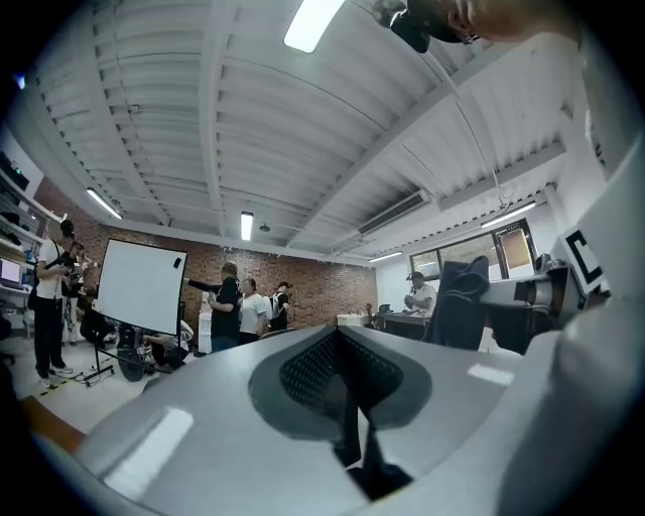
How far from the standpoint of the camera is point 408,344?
0.070 metres

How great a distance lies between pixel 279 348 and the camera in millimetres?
73

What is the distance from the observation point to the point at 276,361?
0.061 metres

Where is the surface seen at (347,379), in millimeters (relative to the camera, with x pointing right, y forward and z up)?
(16, 90, -94)

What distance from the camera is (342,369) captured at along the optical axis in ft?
0.315

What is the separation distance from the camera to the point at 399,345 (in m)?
0.071

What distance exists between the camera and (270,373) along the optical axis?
0.172ft

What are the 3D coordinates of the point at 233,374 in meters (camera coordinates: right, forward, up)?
(-0.039, 0.048, -0.053)

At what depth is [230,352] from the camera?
0.064 meters

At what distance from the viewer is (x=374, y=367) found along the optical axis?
6.7 centimetres

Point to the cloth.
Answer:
(459,301)
